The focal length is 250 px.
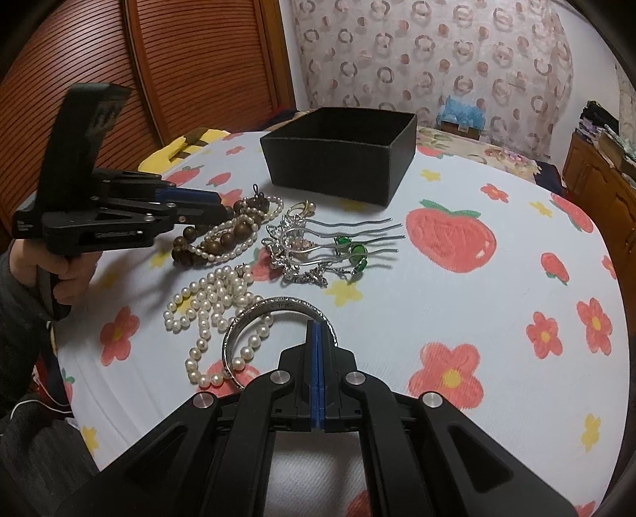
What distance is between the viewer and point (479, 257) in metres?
0.154

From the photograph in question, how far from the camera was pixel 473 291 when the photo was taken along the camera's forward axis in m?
0.138

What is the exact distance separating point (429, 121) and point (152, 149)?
1.948m

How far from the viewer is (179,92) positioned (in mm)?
669

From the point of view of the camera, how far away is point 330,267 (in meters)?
0.168

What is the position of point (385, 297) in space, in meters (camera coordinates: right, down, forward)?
(0.042, 0.018, 0.147)

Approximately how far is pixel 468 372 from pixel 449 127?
6.137 feet

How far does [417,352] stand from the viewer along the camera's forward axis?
12.0cm

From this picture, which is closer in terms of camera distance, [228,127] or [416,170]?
[416,170]

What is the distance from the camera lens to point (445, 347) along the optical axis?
0.119 metres

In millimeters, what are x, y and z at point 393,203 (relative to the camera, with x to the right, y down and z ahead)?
(69, -58, 207)

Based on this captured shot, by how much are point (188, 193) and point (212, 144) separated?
0.328 meters

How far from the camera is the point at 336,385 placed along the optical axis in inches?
3.15

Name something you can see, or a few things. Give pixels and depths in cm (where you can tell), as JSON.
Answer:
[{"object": "open black box", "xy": [342, 153], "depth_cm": 18.4}, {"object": "loose pearl necklace", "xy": [211, 302]}, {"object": "slatted wooden door", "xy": [119, 79]}, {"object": "silver bangle", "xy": [274, 308]}]

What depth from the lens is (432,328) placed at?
0.128 meters

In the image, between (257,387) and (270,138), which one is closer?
(257,387)

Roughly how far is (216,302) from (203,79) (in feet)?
3.567
